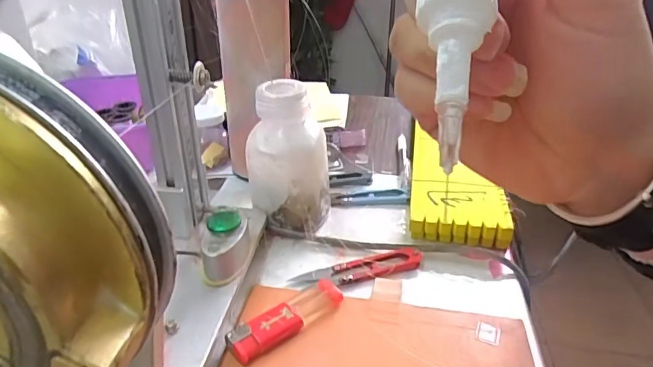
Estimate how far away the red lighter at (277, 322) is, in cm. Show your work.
Edge pixels: (231, 352), (337, 286)
True span: about 8.1 cm
Apparent span = sqrt((337 - 231)^2 + (352 - 286)^2) = 125 px
Focal length: about 470 px
Distance = focal length * true span / apparent span = 470 * 8.1 / 125 = 30.5 cm
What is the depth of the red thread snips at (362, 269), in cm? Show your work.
Edge pixels: (288, 285), (422, 256)
True span: about 10.4 cm
Apparent span = sqrt((422 - 288)^2 + (285 - 256)^2) = 137 px
Distance = focal length * true span / apparent span = 470 * 10.4 / 137 = 35.7 cm
